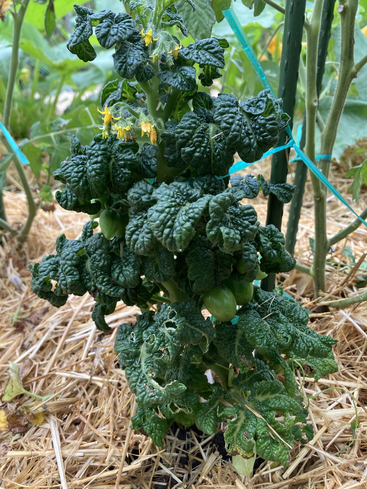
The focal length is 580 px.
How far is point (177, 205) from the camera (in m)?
0.68
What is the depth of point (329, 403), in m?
0.95
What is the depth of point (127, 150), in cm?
72.6
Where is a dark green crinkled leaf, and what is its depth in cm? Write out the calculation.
Location: (149, 356)
Opposite edges: (147, 312), (151, 404)
Apparent size = sqrt((151 - 147)**2 + (404 - 312)**2) = 92 px
Real size ~ 11.7 cm
Depth = focal length * real size / apparent size = 580 * 11.7 / 92 = 73.8 cm
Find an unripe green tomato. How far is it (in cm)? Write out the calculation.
Location: (220, 303)
Opposite edges: (208, 290), (233, 317)
Apparent size = sqrt((233 - 208)**2 + (317 - 290)**2) = 37 px
Real size ~ 4.8 cm
Depth = focal length * real size / apparent size = 580 * 4.8 / 37 = 75.2 cm
